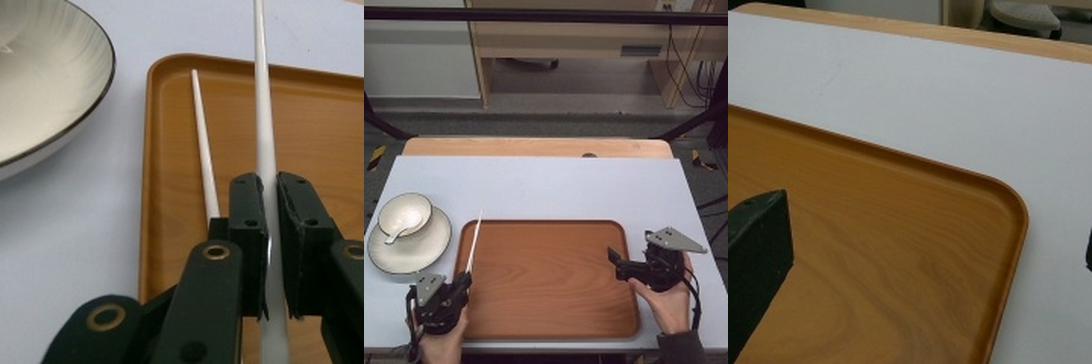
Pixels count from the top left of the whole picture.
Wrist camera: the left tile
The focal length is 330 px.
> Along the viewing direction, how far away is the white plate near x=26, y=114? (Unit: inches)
7.1
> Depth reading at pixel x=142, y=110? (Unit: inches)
8.0
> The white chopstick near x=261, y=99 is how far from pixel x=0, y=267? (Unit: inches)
5.0
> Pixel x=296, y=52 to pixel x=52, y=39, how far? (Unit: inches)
7.7
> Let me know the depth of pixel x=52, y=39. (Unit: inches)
8.3
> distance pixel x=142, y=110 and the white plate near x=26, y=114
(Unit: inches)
2.3
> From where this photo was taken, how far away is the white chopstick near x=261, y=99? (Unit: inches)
5.9
